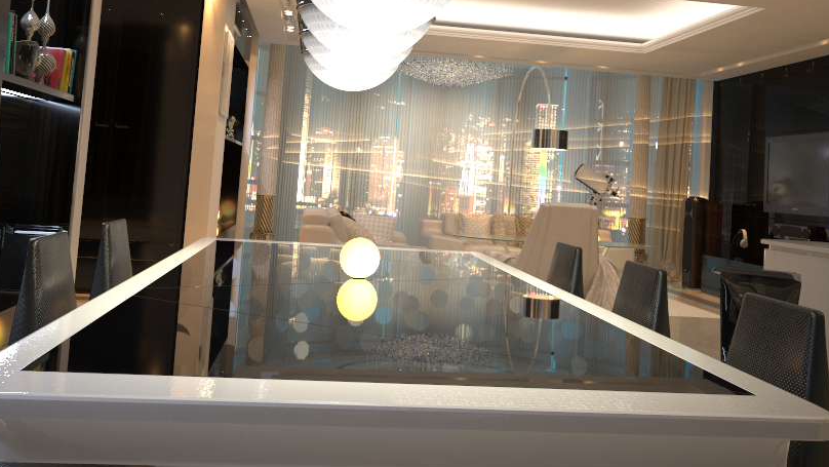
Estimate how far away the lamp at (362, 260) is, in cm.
284.9
